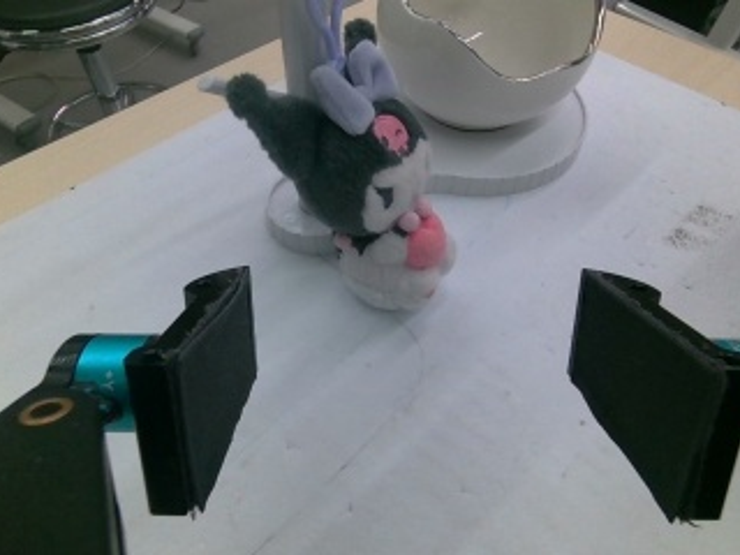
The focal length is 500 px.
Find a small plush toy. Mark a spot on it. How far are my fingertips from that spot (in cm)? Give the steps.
Where the fingertips would meet: pixel (411, 305), depth ≈ 11.2 cm
Small plush toy: pixel (345, 144), depth ≈ 19.8 cm
Ahead = object depth - fingertip depth = 19.8 - 11.2 = 8.6 cm
Right of the fingertips ≈ -1.8 cm
Down from the fingertips ≈ -5.8 cm
Total distance = √(ahead² + right² + down²) = √(8.6² + (-1.8)² + (-5.8)²) = 10.5 cm
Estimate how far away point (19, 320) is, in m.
0.25
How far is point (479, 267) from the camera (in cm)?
28.1
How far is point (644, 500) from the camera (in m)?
0.21
